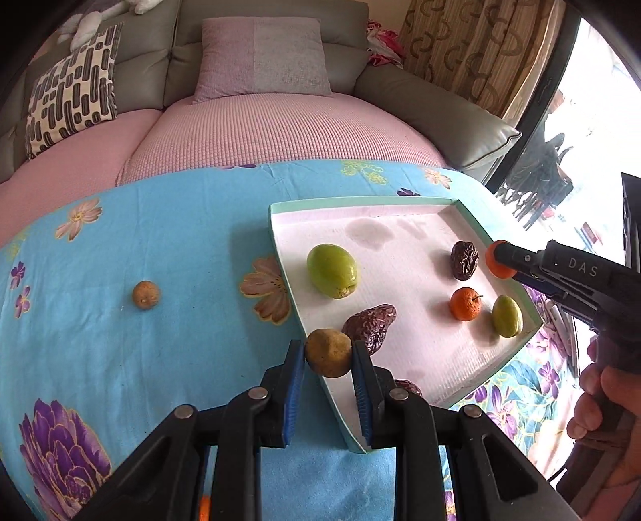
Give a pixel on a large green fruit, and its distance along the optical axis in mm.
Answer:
[331, 271], 194 mm

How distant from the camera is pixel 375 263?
25.3 cm

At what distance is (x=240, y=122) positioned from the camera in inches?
15.33

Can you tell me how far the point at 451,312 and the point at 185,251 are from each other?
27.6 cm

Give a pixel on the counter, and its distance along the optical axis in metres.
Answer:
(160,361), 0.154 metres

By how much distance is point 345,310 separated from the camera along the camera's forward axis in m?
0.214

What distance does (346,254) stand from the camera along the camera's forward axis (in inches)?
7.99

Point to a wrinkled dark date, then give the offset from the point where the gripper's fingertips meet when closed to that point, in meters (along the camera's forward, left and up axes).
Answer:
(373, 327), offset (0.044, -0.035, 0.002)

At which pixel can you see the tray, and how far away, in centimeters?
(422, 250), 28.2 centimeters

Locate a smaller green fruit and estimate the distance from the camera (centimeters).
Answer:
(507, 316), 21.6 centimeters

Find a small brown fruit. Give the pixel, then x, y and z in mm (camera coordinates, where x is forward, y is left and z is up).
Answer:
[329,353], at (111, -2, -33)

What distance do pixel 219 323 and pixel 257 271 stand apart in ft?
0.201

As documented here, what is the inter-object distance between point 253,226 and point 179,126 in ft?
1.225

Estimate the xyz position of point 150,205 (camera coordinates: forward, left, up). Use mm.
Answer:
(234, 213, 94)

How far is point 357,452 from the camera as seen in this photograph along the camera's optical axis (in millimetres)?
133

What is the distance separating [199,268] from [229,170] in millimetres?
168

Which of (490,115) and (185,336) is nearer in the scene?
(185,336)

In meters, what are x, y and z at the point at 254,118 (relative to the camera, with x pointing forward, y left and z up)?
(0.405, 0.143, 0.333)

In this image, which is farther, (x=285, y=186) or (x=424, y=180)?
(x=424, y=180)

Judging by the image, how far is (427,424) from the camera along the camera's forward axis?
6.1cm

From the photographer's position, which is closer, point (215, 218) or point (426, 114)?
point (215, 218)

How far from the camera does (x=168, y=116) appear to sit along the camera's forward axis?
42.4 cm

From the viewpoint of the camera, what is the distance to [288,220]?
0.829 ft
